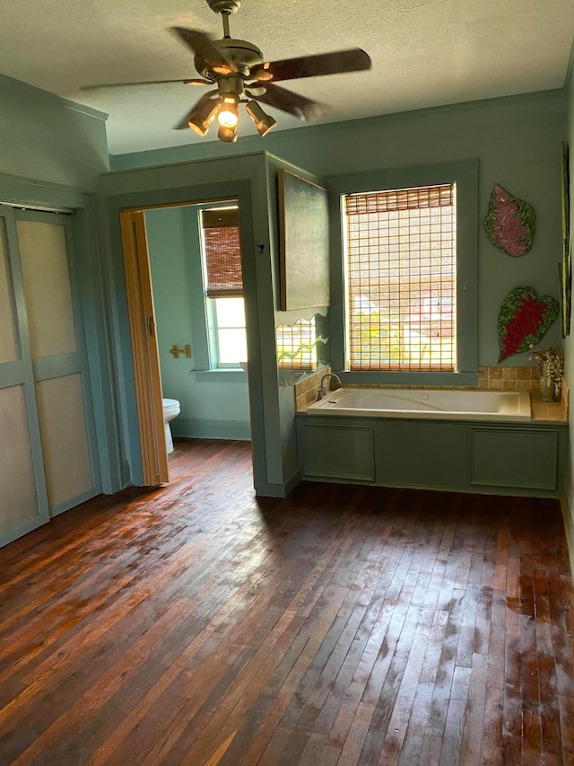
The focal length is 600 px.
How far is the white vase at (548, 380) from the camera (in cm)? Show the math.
Opposite edges: (547, 363), (547, 402)
Physical span ≈ 27.6 cm
Span in the image = 402 − 363 = 39 px
Distance = focal length × physical span ÷ span in the image = 600 × 27.6 ÷ 39 = 424.6 cm
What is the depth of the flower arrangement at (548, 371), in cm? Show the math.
Opposite edges: (541, 349), (558, 399)
Physical span ≈ 37.7 cm
Span in the image = √((558 − 541)² + (399 − 349)²) = 53 px
Distance = focal length × physical span ÷ span in the image = 600 × 37.7 ÷ 53 = 426.8 cm
